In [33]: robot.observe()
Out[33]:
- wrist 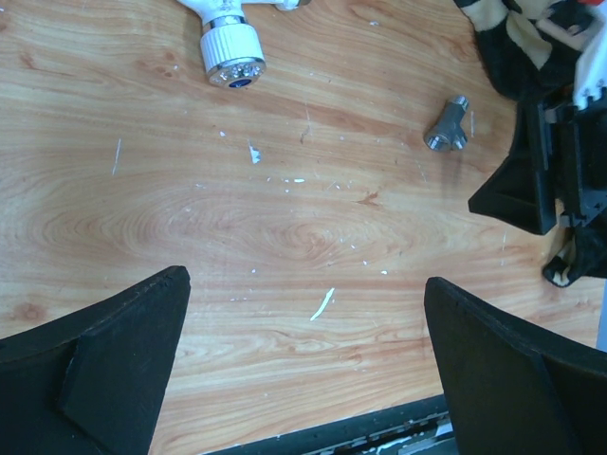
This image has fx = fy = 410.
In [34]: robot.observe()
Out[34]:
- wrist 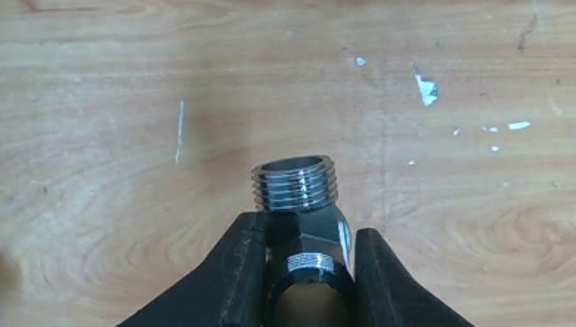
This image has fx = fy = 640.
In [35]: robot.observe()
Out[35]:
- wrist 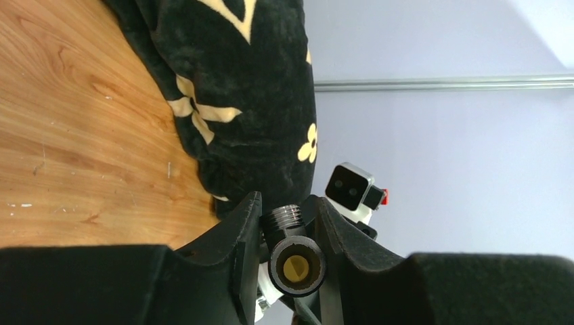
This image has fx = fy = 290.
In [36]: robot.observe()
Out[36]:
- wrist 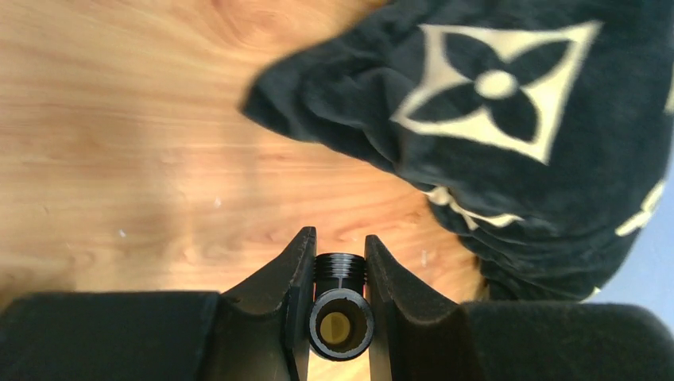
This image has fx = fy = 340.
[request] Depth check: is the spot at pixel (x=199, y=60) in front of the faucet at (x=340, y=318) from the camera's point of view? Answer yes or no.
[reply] no
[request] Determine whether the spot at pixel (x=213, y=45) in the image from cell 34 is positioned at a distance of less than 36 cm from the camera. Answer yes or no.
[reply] yes
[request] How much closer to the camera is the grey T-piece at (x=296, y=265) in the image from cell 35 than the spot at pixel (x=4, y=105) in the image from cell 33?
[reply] 10.8 cm
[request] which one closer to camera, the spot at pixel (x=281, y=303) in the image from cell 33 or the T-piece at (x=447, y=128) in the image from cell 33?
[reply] the spot at pixel (x=281, y=303) in the image from cell 33
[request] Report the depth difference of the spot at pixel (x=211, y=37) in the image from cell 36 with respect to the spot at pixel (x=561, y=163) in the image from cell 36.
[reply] -5.4 cm
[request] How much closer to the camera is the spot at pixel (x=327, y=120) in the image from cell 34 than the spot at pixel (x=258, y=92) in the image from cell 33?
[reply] 6.0 cm
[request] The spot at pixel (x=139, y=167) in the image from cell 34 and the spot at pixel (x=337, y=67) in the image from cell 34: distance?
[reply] 8.0 cm
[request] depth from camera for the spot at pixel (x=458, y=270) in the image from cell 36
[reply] 57.4 cm
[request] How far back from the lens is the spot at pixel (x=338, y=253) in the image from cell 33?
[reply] 35.1 cm
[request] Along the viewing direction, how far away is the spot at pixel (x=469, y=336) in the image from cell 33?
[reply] 10.8 cm
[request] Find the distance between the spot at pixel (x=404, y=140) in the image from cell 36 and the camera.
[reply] 28.0 cm
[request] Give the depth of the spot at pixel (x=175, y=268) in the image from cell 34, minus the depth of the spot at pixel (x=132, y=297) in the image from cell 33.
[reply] 12.7 cm
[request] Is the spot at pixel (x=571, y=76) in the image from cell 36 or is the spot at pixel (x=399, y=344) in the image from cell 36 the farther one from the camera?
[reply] the spot at pixel (x=571, y=76) in the image from cell 36
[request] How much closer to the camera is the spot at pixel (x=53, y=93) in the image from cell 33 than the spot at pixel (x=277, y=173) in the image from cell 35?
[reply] 33.7 cm
